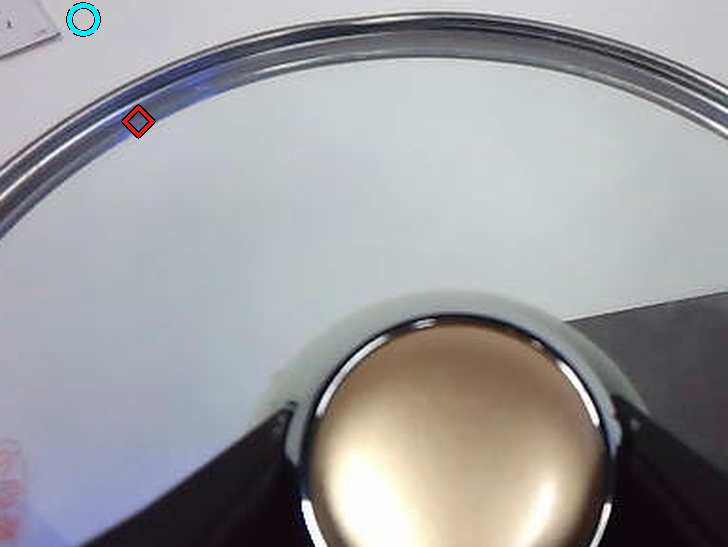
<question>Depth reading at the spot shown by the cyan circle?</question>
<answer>around 83.2 centimeters</answer>
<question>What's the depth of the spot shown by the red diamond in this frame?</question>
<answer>around 19.4 centimeters</answer>
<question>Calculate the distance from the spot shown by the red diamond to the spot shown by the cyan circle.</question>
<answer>around 70.2 centimeters</answer>
